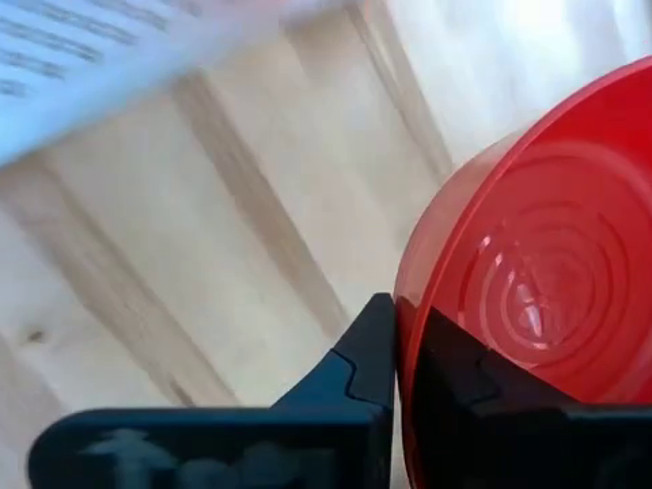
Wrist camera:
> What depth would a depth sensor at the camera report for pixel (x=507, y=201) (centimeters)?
11.9
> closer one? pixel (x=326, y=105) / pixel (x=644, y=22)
pixel (x=326, y=105)
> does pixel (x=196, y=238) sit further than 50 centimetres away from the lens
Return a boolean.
false
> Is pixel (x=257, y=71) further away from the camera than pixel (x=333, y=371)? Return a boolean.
true
